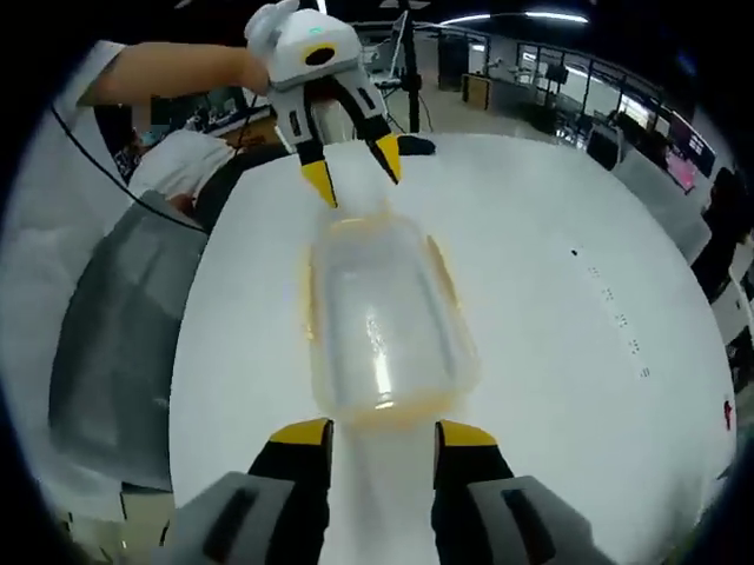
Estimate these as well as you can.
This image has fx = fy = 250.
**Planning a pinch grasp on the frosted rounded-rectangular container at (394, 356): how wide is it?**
15.8 centimeters.

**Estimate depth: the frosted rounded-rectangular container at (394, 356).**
23.2 centimeters.

